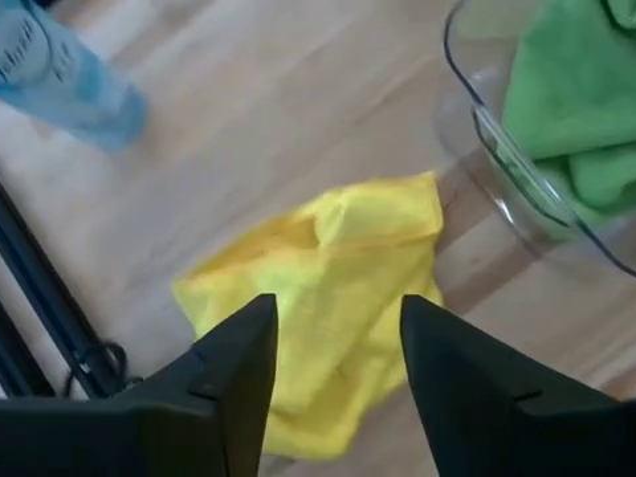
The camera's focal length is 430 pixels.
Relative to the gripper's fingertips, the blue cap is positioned 6.4 inches left, 2.8 inches up and 6.5 inches forward.
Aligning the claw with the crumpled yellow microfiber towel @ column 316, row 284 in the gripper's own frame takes 0.2 inches left and 2.3 inches down.
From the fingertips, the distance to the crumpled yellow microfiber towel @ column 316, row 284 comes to 6.0 inches.
